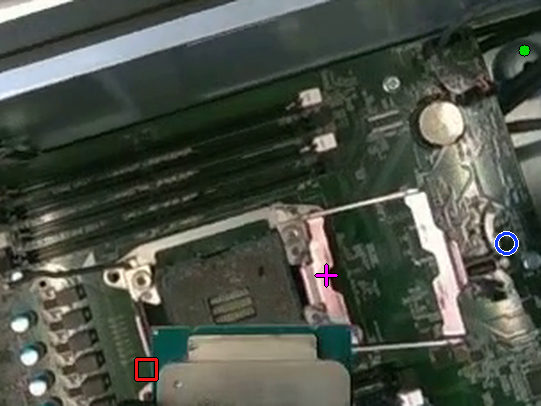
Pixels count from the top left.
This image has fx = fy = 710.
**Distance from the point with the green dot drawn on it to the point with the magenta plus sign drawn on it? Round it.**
15 centimeters

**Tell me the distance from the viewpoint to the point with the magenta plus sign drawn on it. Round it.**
31 centimeters

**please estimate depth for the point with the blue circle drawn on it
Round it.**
33 centimeters

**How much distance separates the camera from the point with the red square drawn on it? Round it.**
31 centimeters

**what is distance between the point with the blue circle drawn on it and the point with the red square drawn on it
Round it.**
17 centimeters

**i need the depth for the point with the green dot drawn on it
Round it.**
34 centimeters

